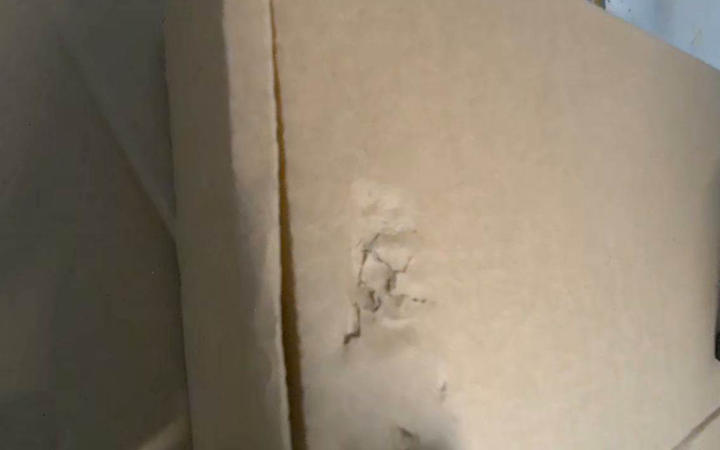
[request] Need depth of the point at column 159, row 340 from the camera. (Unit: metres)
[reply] ~0.112 m
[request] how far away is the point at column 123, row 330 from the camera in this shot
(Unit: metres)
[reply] ~0.107 m
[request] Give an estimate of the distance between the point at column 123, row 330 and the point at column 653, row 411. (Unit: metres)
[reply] ~0.194 m
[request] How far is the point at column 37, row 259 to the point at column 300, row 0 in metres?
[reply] ~0.082 m
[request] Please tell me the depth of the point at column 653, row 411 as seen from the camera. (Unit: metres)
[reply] ~0.170 m
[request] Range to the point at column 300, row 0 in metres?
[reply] ~0.080 m
